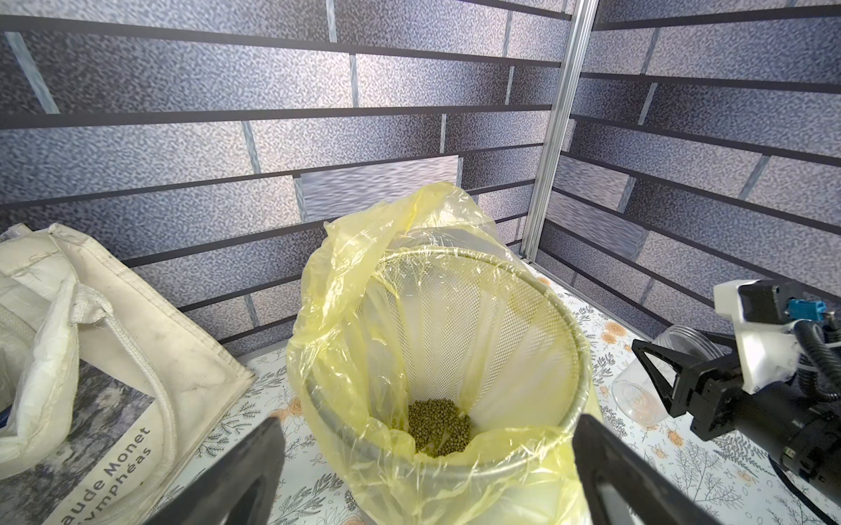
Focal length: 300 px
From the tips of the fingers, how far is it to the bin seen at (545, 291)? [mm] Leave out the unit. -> 235
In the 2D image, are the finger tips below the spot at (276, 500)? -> no
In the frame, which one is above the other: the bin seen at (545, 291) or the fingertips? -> the bin seen at (545, 291)
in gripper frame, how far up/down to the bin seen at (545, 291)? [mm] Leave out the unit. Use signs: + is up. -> -71
